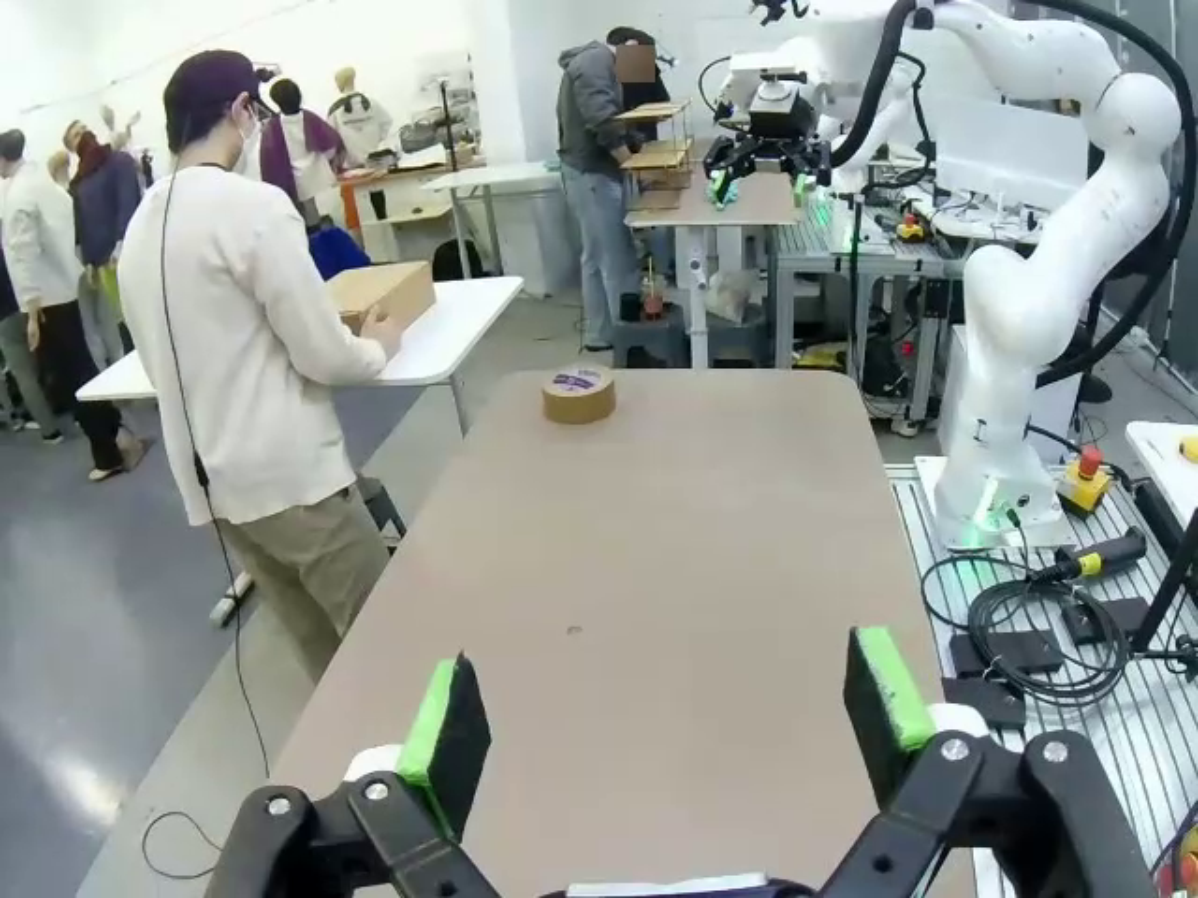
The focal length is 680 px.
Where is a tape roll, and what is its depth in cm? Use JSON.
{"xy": [581, 393], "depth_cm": 97.3}
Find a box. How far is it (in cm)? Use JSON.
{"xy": [401, 289], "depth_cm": 137.0}
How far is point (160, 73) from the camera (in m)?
3.894
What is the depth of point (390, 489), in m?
2.460
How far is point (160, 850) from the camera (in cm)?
123.5
